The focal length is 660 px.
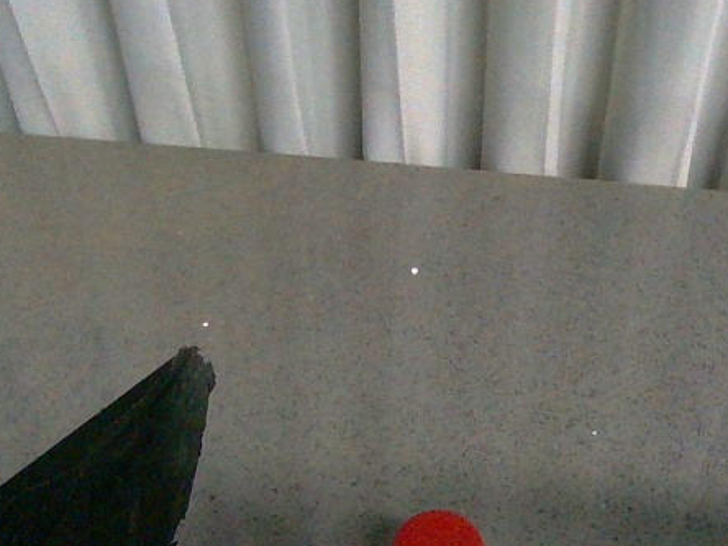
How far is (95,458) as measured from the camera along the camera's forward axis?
7.7cm

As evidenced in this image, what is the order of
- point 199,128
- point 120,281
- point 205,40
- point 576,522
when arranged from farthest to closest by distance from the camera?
point 199,128, point 205,40, point 120,281, point 576,522

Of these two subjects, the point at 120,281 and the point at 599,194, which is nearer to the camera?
the point at 120,281

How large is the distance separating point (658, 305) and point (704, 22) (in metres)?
0.265

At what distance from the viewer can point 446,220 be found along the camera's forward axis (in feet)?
2.051

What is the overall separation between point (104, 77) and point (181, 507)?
2.471 ft

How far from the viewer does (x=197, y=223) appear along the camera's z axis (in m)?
0.636

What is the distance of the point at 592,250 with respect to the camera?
1.880 feet

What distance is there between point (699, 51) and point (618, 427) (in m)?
0.374

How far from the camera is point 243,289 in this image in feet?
1.776

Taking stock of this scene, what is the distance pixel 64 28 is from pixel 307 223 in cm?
35.7

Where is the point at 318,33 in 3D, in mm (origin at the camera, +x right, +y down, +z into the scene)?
(-46, -246, 663)

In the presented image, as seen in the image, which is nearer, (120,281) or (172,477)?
(172,477)

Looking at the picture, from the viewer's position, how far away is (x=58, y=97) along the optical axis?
76.2 cm

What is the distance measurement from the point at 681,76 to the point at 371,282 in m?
0.351

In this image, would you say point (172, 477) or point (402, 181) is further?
point (402, 181)

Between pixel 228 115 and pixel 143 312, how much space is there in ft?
1.007

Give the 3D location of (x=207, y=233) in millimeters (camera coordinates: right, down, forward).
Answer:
(-145, -37, 620)

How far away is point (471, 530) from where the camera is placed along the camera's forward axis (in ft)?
0.895

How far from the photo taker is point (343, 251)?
583 millimetres

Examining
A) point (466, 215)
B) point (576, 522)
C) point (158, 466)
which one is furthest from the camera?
point (466, 215)

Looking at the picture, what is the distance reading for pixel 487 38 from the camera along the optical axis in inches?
24.68

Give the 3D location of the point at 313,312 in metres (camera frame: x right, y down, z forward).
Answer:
(-0.038, 0.030, 0.512)
